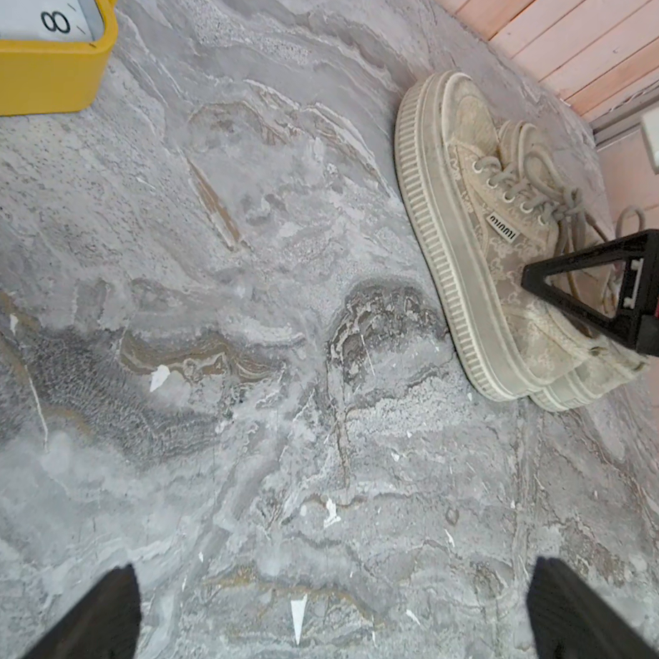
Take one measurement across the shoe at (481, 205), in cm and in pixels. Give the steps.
Actual size ≈ 23.9 cm
Edges: (434, 74), (546, 386)
Apparent size = √((546 - 434)² + (386 - 74)²) = 331 px
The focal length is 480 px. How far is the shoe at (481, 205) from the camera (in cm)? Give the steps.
Depth = focal length × actual size / apparent size = 480 × 23.9 / 331 = 34.7 cm
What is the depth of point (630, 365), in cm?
37.7
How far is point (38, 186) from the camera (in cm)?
21.2
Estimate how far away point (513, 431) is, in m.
0.389
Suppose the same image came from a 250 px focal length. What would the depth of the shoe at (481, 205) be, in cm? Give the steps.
Depth = focal length × actual size / apparent size = 250 × 23.9 / 331 = 18.1 cm
